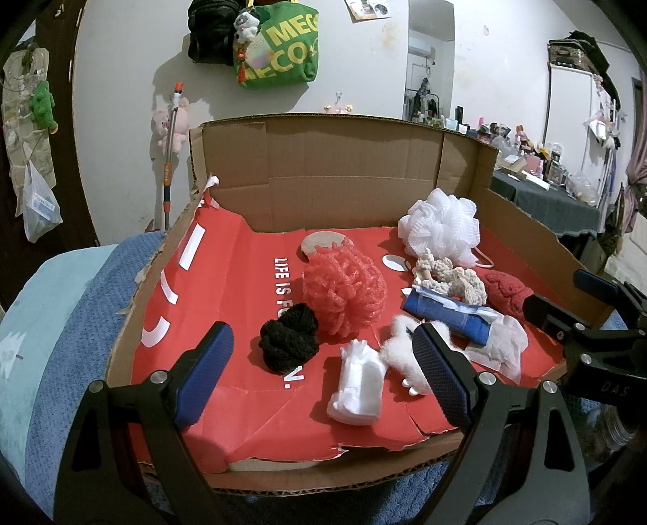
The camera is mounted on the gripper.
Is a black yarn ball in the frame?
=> Yes.
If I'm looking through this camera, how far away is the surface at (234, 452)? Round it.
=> ~0.09 m.
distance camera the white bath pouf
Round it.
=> ~0.23 m.
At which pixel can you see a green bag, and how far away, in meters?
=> (279, 49), 0.67 m
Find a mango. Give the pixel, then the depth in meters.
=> Not visible.
